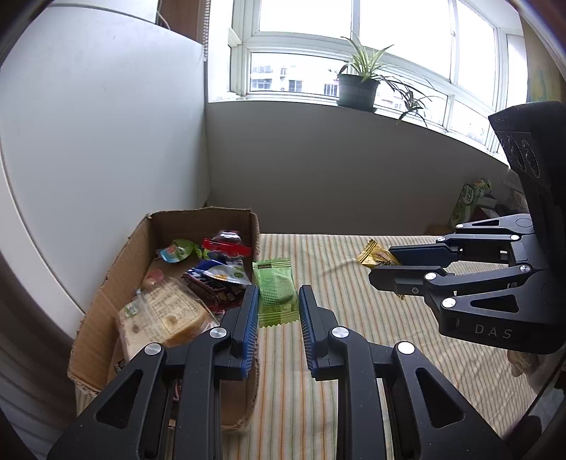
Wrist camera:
what is distance of the green snack packet at pixel (275, 294) to the camera
No need to be exact.
117 mm
